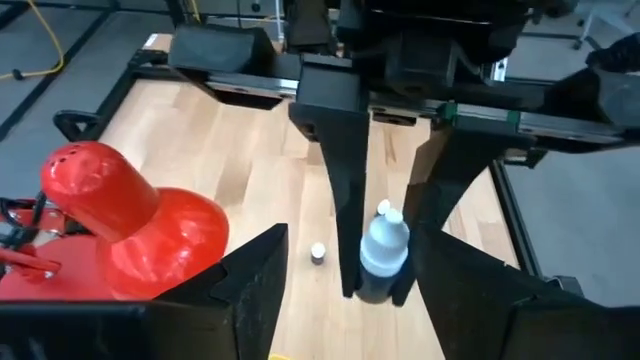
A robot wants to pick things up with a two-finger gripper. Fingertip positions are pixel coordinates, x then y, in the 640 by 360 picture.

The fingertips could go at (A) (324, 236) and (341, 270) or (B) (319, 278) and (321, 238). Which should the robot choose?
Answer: B

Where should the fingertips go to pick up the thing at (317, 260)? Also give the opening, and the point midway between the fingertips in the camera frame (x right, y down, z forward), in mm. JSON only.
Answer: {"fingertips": [[304, 256], [330, 257]], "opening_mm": 37, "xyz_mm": [-7, 105, 459]}

